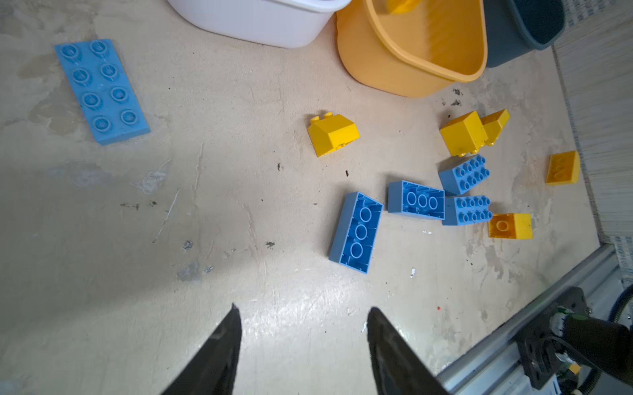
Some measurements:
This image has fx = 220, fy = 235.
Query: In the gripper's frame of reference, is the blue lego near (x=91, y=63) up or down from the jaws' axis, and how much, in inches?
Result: up 3.6 inches
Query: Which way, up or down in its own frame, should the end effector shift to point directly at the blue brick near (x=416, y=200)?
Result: down
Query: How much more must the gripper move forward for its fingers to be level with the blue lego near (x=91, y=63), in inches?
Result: about 4.4 inches
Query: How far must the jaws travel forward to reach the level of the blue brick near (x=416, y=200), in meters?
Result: about 0.142 meters
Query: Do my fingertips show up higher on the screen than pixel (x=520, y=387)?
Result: yes
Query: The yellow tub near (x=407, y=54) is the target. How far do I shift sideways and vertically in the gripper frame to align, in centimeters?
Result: right 9.1 centimeters, up 10.1 centimeters
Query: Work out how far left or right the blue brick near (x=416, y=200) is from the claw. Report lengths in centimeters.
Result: right 12.2 centimeters
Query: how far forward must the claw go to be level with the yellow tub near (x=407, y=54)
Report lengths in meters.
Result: about 0.155 meters
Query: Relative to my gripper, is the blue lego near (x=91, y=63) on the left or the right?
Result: left
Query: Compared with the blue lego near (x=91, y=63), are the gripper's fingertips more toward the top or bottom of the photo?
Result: bottom
